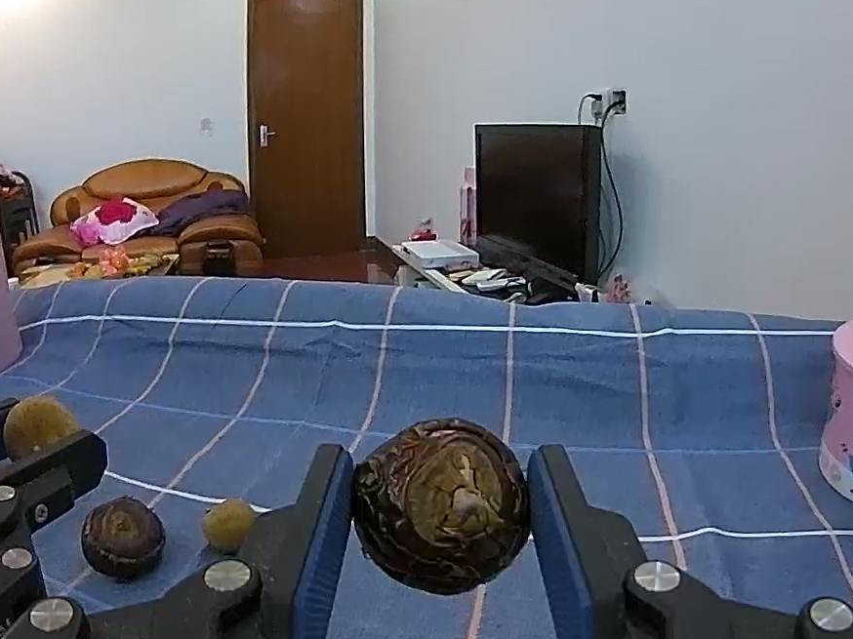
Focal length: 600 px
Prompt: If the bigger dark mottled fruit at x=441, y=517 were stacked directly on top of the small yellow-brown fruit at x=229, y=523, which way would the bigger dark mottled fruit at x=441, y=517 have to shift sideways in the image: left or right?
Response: left

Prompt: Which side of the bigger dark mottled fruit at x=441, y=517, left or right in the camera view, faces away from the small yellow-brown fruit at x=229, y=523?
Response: right

